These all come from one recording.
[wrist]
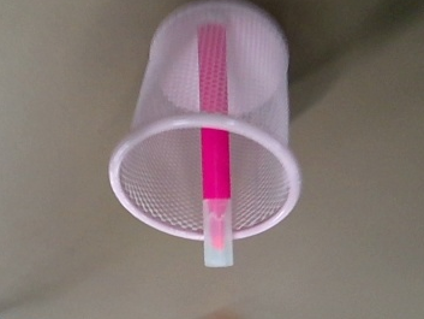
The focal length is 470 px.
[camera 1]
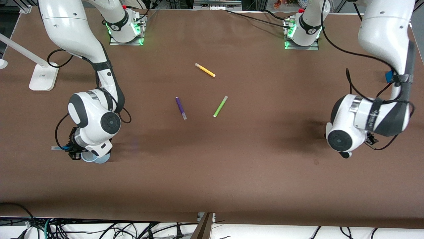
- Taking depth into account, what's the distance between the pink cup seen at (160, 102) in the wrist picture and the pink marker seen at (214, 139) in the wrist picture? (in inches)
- about 1.6 inches
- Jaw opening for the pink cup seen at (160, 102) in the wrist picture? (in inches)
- about 2.9 inches
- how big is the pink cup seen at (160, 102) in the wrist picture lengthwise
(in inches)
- about 4.8 inches
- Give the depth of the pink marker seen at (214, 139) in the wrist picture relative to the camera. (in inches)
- about 9.0 inches
